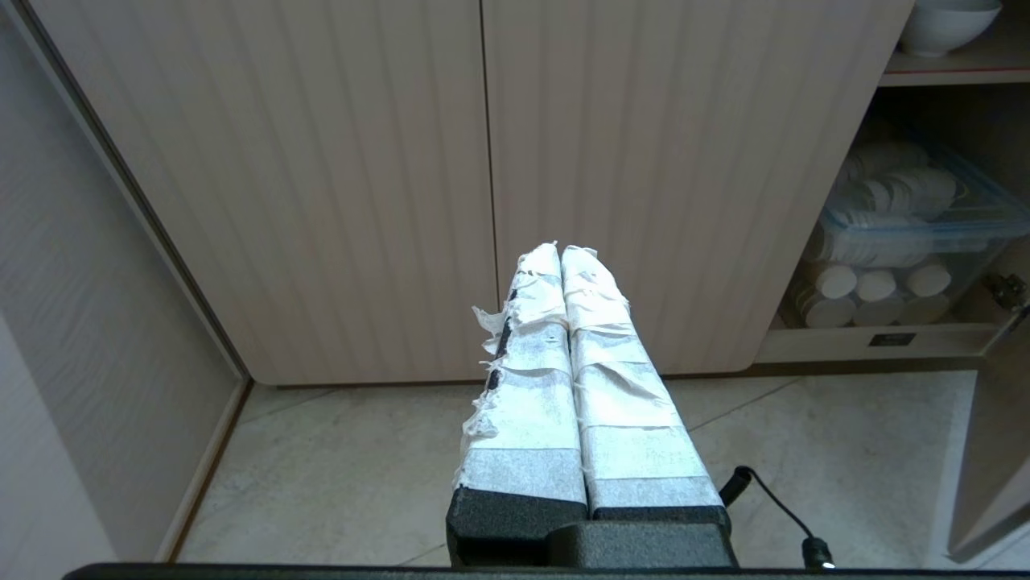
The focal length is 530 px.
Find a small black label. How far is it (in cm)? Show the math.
Pixel: (899, 339)
Endpoints: (871, 339), (912, 339)
Size in pixels = 912 − 871 = 41 px
Real size ≈ 6.8 cm
Depth = focal length × real size ÷ size in pixels = 530 × 6.8 ÷ 41 = 87.9 cm
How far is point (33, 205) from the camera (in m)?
0.547
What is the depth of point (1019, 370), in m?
0.800
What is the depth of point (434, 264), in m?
0.716
